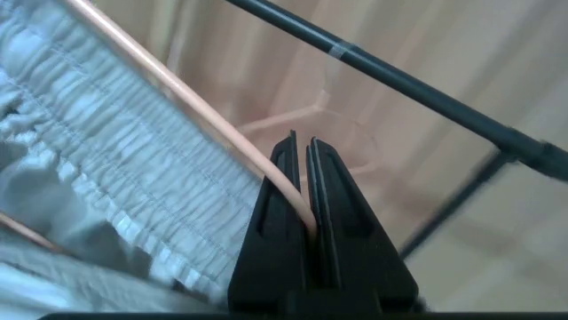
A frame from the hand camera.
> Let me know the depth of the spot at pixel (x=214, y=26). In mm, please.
527 mm.
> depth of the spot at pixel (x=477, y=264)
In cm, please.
That's 71.1 cm.
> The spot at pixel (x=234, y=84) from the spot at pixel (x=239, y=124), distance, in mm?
Somewhere around 89 mm.
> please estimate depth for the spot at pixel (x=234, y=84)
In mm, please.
It's 589 mm away.
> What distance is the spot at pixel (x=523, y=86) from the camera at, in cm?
About 46.0 cm.
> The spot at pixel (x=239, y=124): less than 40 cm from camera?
nope
